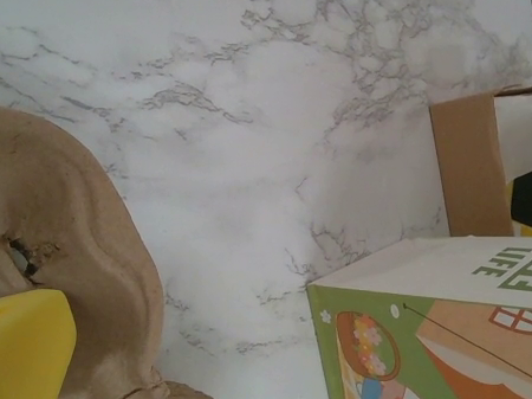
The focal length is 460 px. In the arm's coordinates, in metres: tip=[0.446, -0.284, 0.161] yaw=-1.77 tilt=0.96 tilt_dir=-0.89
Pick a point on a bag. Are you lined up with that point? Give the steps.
Bag: at (480, 366)
Going straight down, the gripper lands at: (144, 292)
Offset right in the picture ≈ 0.139 m
Offset up in the picture ≈ -0.036 m
Picture right, in the arm's axes = (cos(yaw), sin(yaw)) = (cos(-1.77), sin(-1.77)) = (-0.198, -0.980)
Picture up, in the arm's axes = (-sin(yaw), cos(yaw)) = (0.980, -0.198)
Move = offset right × picture right + offset up × picture up = 0.139 × (-0.198, -0.980) + (-0.036) × (0.980, -0.198) = (-0.063, -0.129) m
New position = tip + move = (0.446, -0.284) + (-0.063, -0.129) = (0.383, -0.413) m
Length of the move = √((-0.063)² + (-0.129)²) = 0.144 m
Lined up (within 0.02 m)? 0.144 ≥ 0.02, so no
